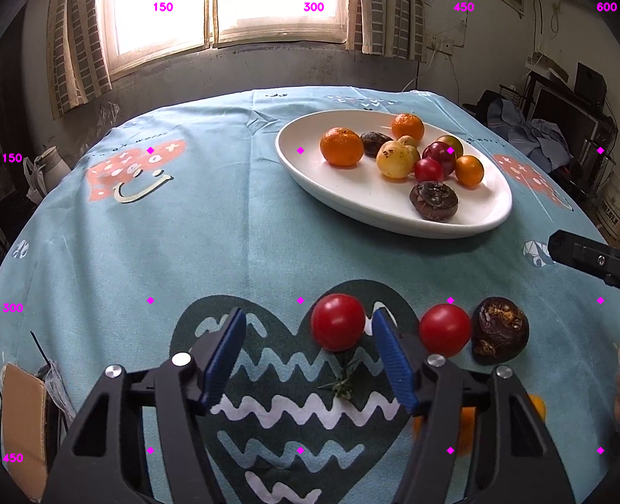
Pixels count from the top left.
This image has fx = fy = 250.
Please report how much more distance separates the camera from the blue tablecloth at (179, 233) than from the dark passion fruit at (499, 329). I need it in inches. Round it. 3
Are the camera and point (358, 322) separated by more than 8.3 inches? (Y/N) N
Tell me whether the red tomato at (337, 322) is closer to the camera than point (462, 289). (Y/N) Y
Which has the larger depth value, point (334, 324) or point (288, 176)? point (288, 176)
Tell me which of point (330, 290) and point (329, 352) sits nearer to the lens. point (329, 352)
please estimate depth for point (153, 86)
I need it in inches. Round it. 28
